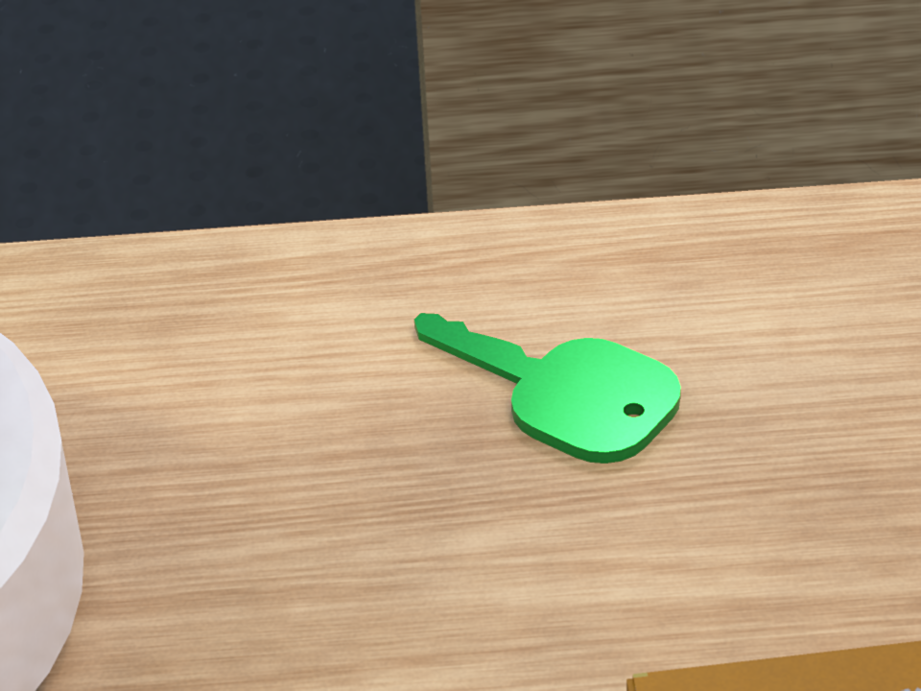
- the key at (572, 390) z distance from camera: 0.47 metres
- which nearer the surface at (156, 26) vs the surface at (58, 430): The surface at (58, 430)
- the surface at (350, 353) observed depth: 0.48 metres
